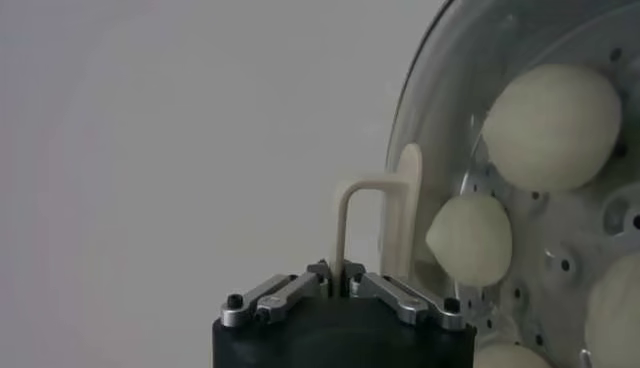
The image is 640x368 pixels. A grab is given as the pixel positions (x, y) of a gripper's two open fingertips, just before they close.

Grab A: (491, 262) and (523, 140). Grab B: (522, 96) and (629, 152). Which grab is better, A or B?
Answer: B

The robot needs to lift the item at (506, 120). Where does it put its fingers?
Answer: [[534, 204], [575, 54]]

